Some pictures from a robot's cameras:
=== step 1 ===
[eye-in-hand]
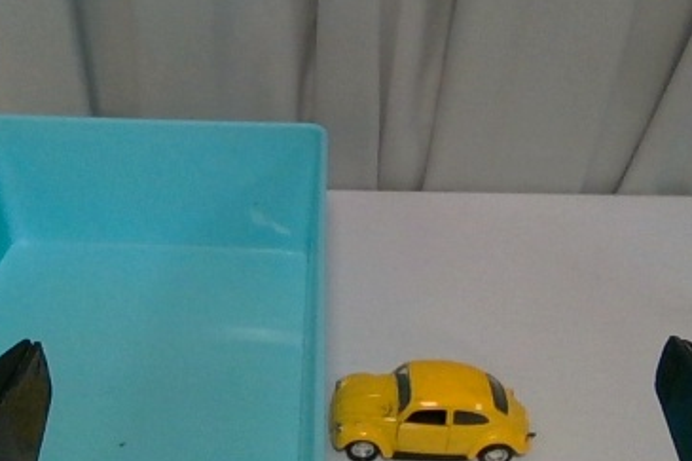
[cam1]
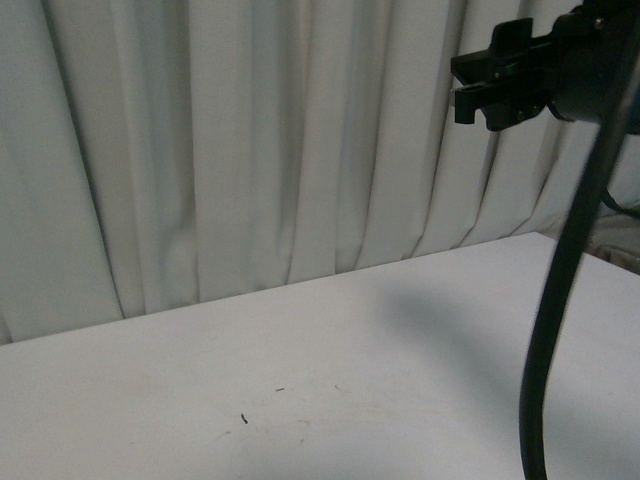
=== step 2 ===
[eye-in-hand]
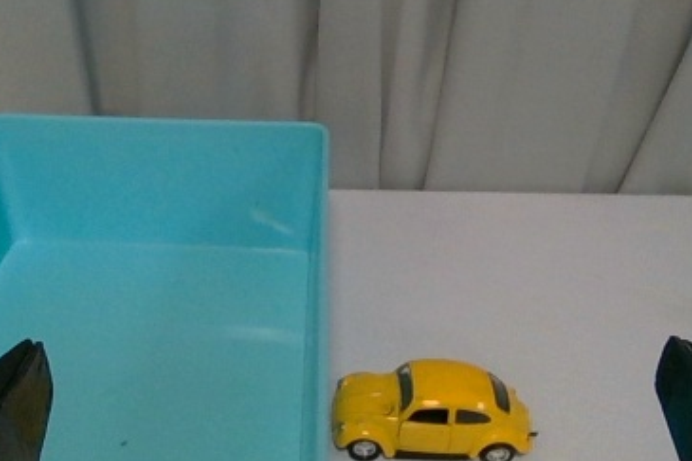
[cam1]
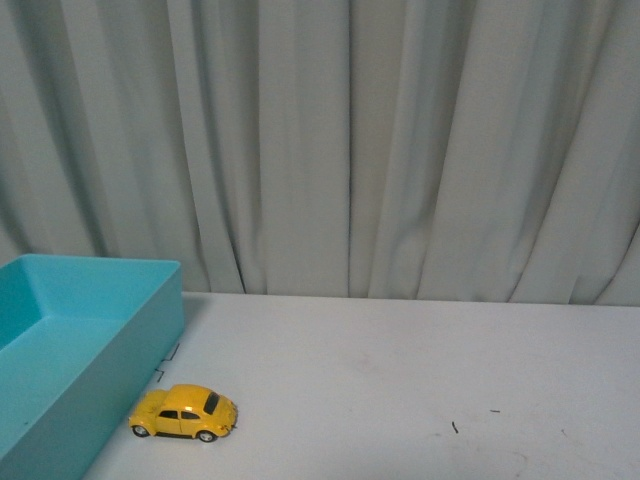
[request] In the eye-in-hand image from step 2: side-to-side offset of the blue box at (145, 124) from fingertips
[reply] 9.5 centimetres left
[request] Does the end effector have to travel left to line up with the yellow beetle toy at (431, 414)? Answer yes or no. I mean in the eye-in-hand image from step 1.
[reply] no
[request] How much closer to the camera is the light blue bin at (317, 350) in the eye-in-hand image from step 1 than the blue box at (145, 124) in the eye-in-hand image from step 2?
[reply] 18.0 centimetres
